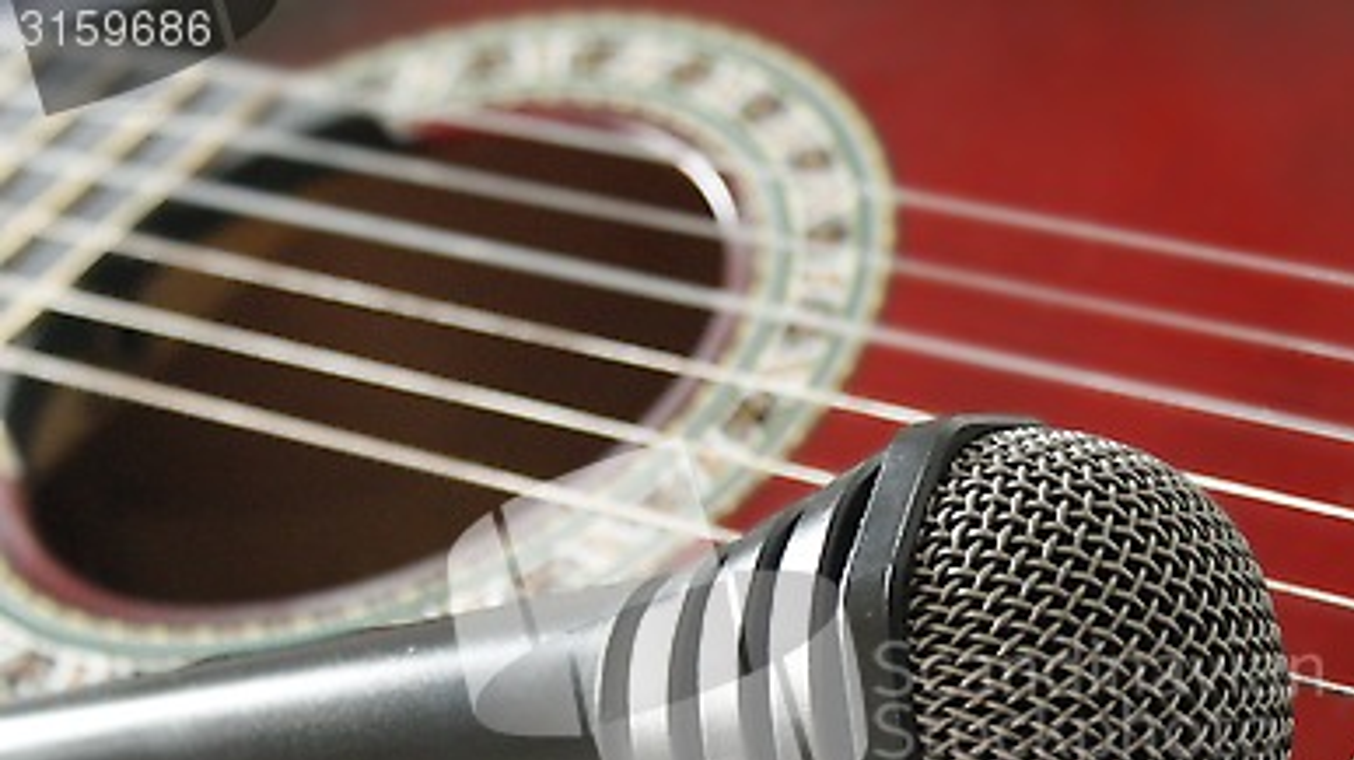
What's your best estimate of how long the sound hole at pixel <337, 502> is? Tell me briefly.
8.8 cm end to end.
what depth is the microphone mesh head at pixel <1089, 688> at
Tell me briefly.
Close to 31.1 cm.
